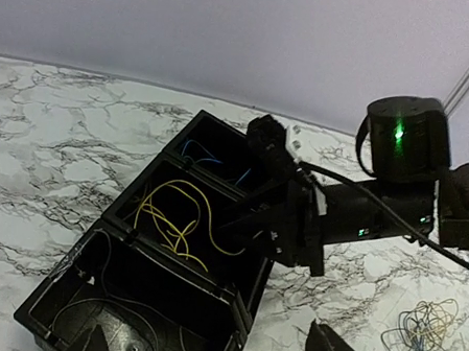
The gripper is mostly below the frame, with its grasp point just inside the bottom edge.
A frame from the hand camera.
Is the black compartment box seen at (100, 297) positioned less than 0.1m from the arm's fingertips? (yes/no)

no

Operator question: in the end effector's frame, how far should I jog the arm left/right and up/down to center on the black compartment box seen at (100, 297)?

left 0.105m, down 0.171m

